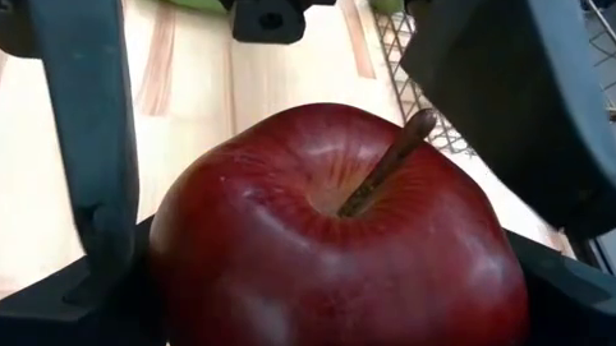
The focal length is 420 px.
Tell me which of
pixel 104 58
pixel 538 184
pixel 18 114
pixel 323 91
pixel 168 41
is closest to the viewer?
pixel 104 58

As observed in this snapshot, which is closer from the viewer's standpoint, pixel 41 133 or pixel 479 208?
pixel 479 208

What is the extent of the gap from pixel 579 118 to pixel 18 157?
332 mm

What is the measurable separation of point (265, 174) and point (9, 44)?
0.07 metres

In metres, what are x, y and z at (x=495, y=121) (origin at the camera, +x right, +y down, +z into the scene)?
(0.038, -0.011, 0.087)

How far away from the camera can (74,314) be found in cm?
5.6

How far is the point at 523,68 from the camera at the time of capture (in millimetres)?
79

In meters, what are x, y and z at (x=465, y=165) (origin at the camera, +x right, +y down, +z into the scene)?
(0.165, -0.009, 0.449)

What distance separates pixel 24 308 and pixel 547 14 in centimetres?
9.8

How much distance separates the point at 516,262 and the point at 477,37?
0.05 metres

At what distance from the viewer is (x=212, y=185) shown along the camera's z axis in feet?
0.22

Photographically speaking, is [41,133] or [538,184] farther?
[41,133]

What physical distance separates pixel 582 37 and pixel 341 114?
45mm

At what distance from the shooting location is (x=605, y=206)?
0.07 meters

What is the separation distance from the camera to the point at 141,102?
0.34m

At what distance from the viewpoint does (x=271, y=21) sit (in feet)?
0.40

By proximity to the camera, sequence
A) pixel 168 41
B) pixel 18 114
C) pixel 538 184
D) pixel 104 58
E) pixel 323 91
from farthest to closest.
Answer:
pixel 323 91, pixel 168 41, pixel 18 114, pixel 538 184, pixel 104 58

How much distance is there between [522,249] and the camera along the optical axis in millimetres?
81

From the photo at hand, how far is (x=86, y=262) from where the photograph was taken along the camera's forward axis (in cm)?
6.9

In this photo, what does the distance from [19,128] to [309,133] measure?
1.003 feet

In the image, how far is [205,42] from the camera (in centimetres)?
39.8

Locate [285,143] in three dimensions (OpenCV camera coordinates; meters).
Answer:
(-0.004, -0.005, 0.077)

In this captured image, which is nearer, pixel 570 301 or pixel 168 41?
pixel 570 301
